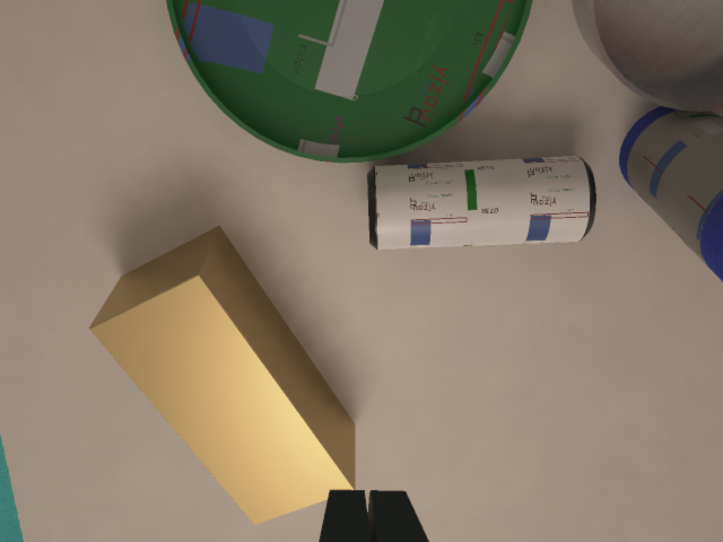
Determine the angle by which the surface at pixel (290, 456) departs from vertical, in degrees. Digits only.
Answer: 90
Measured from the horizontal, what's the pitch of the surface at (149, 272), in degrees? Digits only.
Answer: 90
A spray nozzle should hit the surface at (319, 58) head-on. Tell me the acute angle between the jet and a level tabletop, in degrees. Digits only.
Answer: 90
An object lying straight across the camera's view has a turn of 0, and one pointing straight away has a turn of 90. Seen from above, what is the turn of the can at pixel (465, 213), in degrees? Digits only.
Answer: 2
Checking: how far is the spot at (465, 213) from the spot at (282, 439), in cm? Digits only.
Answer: 20.3
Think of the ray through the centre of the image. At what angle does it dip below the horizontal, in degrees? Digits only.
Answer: 61
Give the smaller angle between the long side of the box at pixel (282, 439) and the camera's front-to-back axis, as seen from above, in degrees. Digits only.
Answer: 27
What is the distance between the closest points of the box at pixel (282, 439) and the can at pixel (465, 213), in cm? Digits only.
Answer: 9.3
